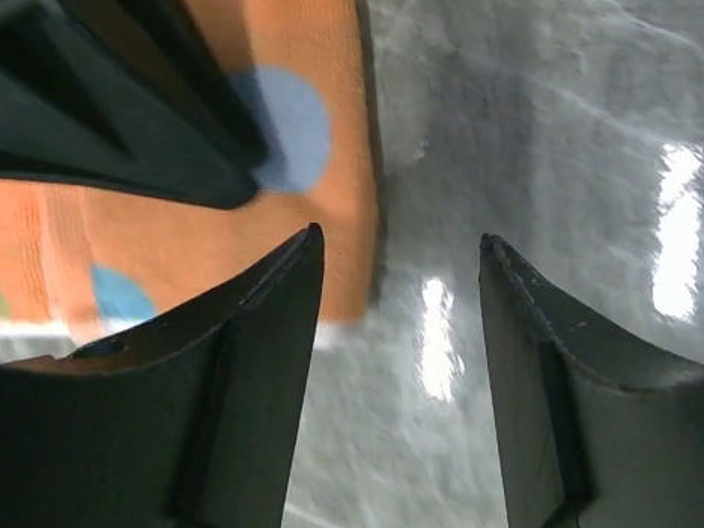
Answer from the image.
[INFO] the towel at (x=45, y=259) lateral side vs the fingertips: left
